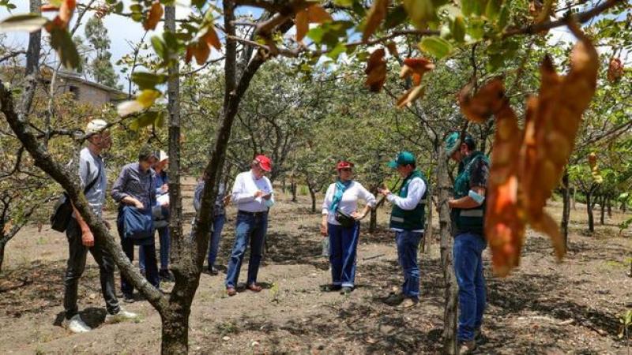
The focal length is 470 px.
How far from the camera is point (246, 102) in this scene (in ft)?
31.5

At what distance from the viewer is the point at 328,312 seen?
18.2 ft

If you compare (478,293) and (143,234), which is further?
(143,234)

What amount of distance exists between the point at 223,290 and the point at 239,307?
1.06 m

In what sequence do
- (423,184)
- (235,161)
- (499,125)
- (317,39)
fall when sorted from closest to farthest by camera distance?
(499,125) → (317,39) → (423,184) → (235,161)

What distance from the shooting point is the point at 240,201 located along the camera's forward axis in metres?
6.26

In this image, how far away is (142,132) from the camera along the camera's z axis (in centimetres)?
599

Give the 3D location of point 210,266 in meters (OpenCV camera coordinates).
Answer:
(-1.77, 1.49, 7.88)

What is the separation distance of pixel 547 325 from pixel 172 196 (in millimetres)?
4529

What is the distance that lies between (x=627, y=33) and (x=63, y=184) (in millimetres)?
4595

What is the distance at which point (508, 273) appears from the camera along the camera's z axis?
54 cm

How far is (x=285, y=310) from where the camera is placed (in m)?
5.69

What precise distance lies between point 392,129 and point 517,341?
690 cm

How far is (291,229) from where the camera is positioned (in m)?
14.2

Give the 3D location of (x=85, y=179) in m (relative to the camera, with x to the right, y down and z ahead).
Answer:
(-2.23, 0.02, 4.55)

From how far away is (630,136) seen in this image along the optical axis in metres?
4.89

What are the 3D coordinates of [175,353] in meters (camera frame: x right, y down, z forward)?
(-0.67, 0.83, 2.23)

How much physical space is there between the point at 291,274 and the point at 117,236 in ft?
20.7

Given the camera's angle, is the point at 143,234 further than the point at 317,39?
Yes

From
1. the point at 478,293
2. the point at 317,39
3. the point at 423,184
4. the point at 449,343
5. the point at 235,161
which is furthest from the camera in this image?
the point at 235,161

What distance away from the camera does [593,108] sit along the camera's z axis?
5.70m

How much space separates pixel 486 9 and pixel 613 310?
6.59 metres

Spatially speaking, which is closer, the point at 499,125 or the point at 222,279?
the point at 499,125
